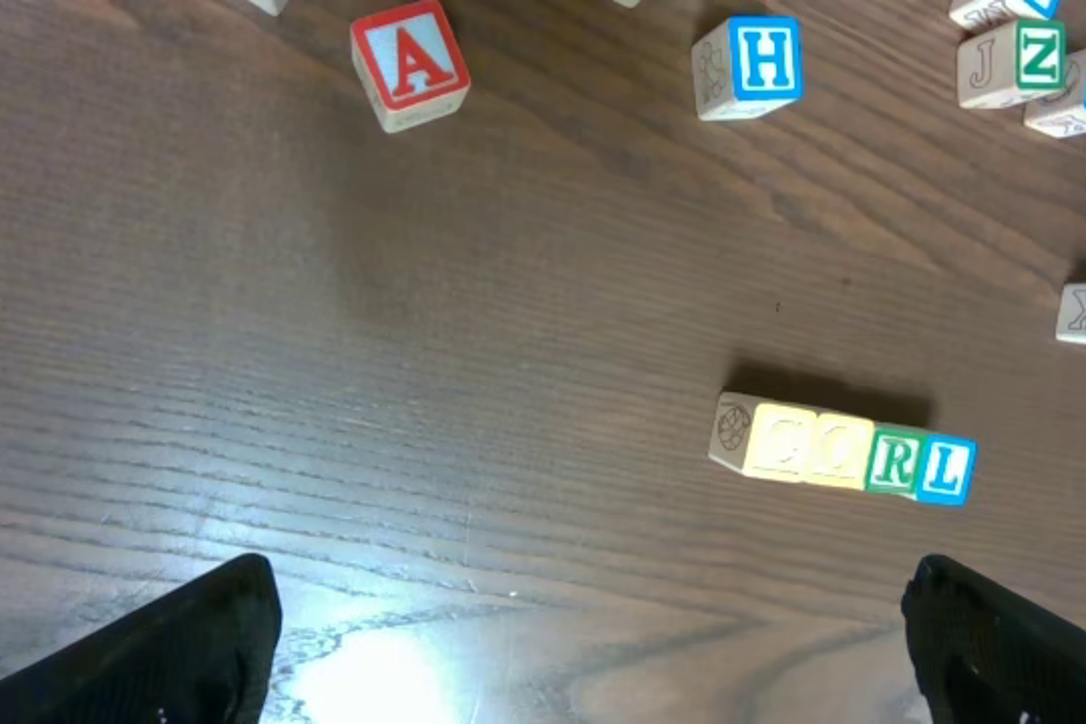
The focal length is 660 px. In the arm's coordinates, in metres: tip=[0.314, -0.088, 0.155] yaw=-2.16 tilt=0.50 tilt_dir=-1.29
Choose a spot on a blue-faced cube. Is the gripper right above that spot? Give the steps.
Blue-faced cube: pixel (749, 73)
Where the gripper would land: (438, 418)
Gap right in the picture ~ 0.108 m
Gap up in the picture ~ 0.130 m
Picture right, in the arm's axes = (cos(yaw), sin(yaw)) = (cos(-2.16), sin(-2.16)) = (-0.556, -0.831)
Picture up, in the arm's axes = (-sin(yaw), cos(yaw)) = (0.831, -0.556)
Move = gap right * picture right + gap up * picture up = 0.108 * (-0.556, -0.831) + 0.130 * (0.831, -0.556) = (0.048, -0.162) m
Goal = tip + move = (0.314, -0.088) + (0.048, -0.162) = (0.362, -0.250) m
Distance to move = sqrt(0.048**2 + (-0.162)**2) = 0.169 m
Lined up (within 0.02 m)? 0.169 >= 0.02, so no
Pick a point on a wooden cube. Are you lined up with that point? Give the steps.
Wooden cube: pixel (1012, 63)
Where the gripper would land: (438, 418)
Gap right in the picture ~ 0.241 m
Gap up in the picture ~ 0.151 m
Picture right, in the arm's axes = (cos(yaw), sin(yaw)) = (cos(-2.16), sin(-2.16)) = (-0.556, -0.831)
Picture up, in the arm's axes = (-sin(yaw), cos(yaw)) = (0.831, -0.556)
Move = gap right * picture right + gap up * picture up = 0.241 * (-0.556, -0.831) + 0.151 * (0.831, -0.556) = (-0.009, -0.284) m
Goal = tip + move = (0.314, -0.088) + (-0.009, -0.284) = (0.305, -0.372) m
Distance to move = sqrt((-0.009)**2 + (-0.284)**2) = 0.284 m
Lined up (within 0.02 m)? 0.284 >= 0.02, so no
